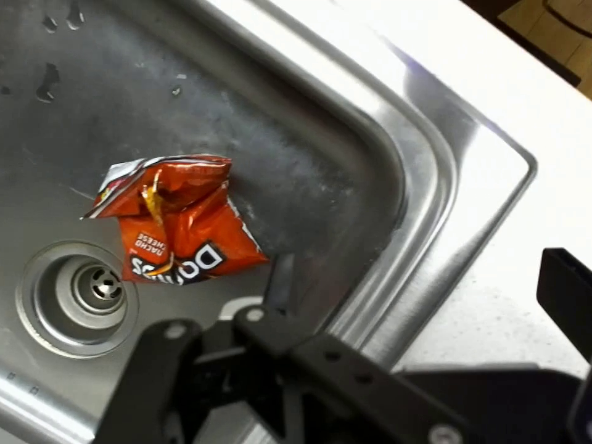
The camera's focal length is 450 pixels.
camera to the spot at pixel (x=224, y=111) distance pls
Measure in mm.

approx. 390 mm

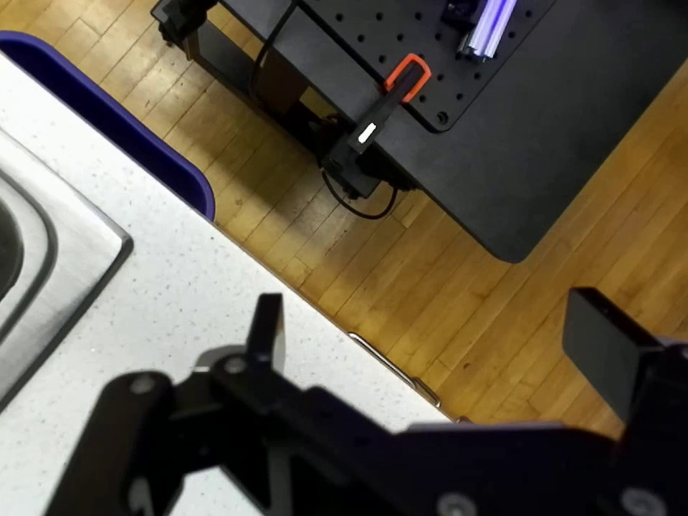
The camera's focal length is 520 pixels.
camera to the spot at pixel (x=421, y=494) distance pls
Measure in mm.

approx. 72 mm

